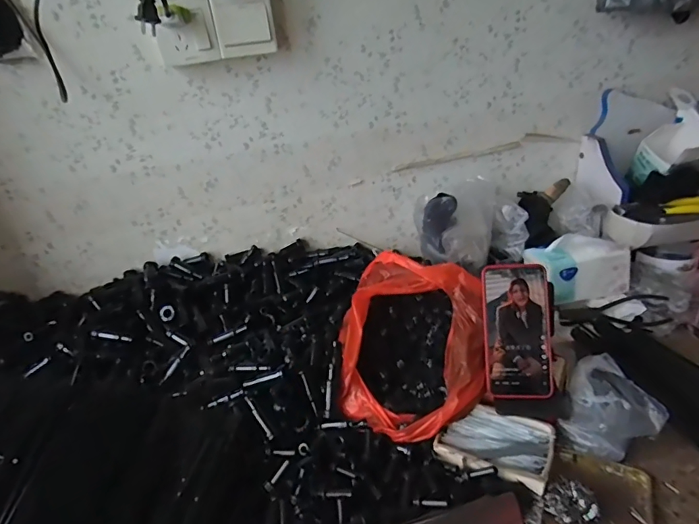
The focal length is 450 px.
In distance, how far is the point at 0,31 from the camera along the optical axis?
25.13 inches

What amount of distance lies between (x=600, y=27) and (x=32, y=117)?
0.968 metres

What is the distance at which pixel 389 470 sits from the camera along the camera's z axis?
1.742 feet

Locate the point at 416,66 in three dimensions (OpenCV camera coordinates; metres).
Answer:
(0.116, -0.336, 0.774)

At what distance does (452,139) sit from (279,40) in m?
0.354

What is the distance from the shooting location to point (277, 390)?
57.2 centimetres

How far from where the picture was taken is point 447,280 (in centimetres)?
63.6

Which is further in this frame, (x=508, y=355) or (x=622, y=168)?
(x=622, y=168)

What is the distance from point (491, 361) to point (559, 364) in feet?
0.404

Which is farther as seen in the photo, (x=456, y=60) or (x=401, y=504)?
(x=456, y=60)

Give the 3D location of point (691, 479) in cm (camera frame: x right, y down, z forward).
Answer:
(37.9, 24.1, 49.8)

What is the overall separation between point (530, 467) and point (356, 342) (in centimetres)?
25.8

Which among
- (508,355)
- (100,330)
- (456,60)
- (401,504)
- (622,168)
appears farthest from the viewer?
(622,168)

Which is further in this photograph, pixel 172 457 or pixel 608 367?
pixel 608 367

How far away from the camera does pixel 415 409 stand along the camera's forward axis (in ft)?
1.864

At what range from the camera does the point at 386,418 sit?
561 mm

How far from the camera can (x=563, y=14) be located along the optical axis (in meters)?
0.777

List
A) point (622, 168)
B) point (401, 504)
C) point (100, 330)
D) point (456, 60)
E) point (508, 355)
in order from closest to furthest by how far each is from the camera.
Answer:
1. point (401, 504)
2. point (508, 355)
3. point (100, 330)
4. point (456, 60)
5. point (622, 168)

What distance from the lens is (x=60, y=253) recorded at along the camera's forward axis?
31.73 inches

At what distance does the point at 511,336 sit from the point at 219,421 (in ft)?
1.242

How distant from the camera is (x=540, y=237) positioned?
2.738 feet

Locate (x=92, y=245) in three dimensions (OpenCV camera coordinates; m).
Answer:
(-0.463, -0.029, 0.811)

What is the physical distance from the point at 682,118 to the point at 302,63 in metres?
0.707
